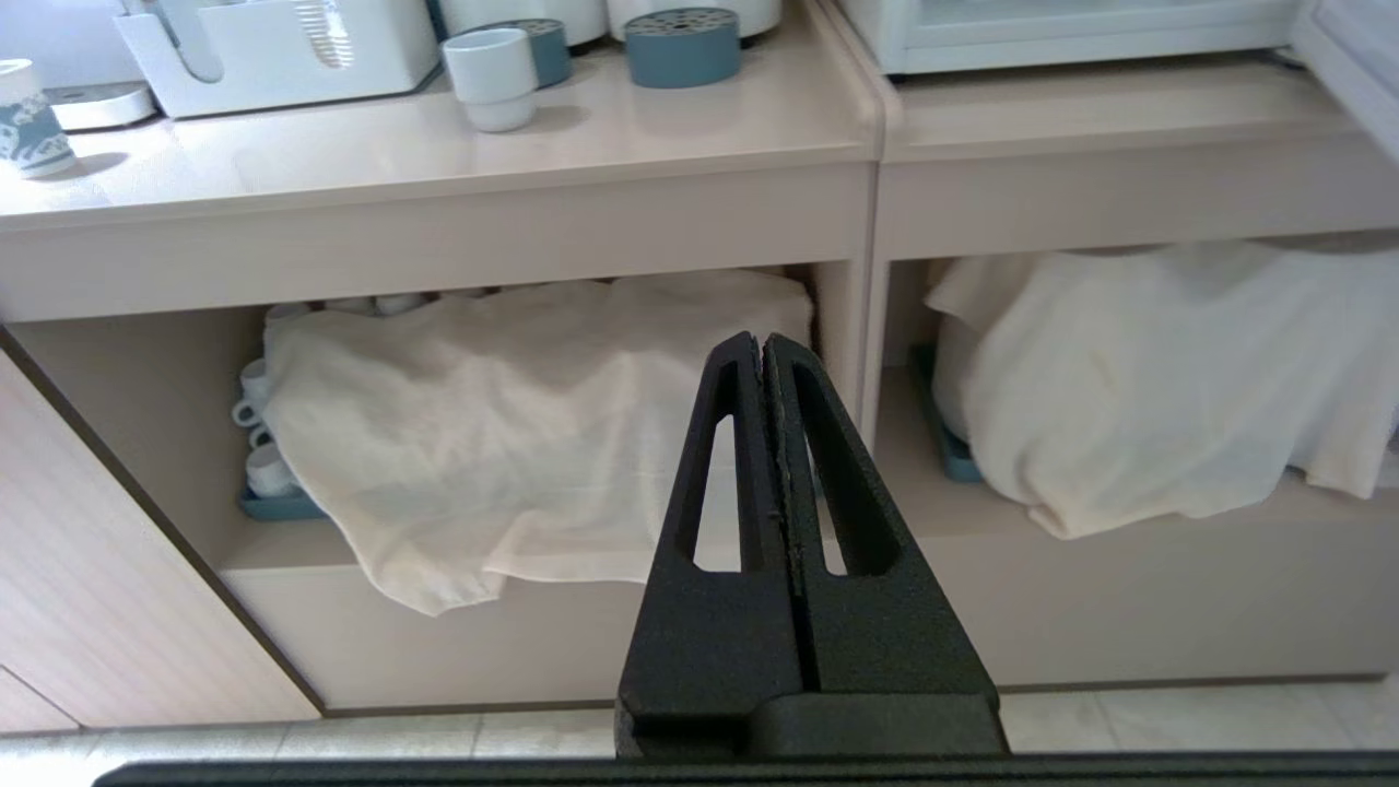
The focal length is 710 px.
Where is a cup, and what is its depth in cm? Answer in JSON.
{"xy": [488, 56], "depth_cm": 60.5}
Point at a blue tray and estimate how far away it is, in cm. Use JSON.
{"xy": [959, 466], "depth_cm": 91.3}
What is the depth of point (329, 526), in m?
0.948
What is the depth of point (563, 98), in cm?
71.5
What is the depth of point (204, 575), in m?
0.898
